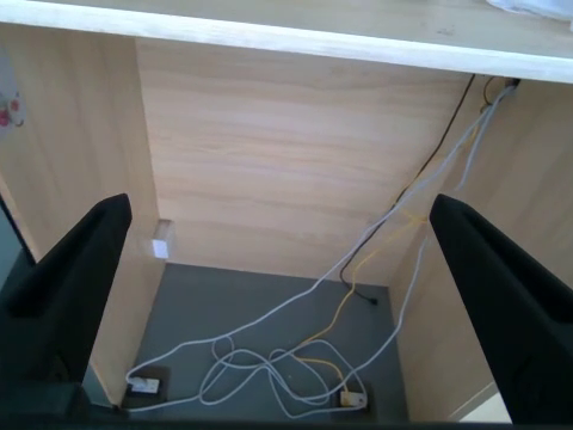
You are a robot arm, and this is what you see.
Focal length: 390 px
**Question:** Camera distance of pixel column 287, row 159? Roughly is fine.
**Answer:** 104 centimeters.

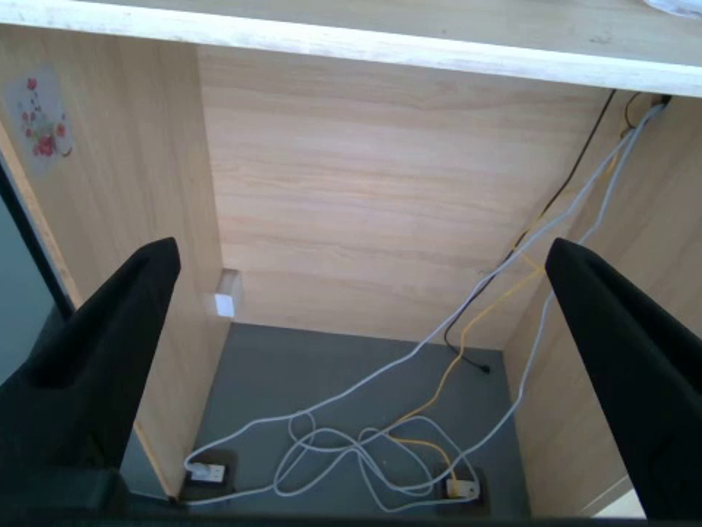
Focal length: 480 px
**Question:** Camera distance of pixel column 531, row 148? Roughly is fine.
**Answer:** 95 centimeters.

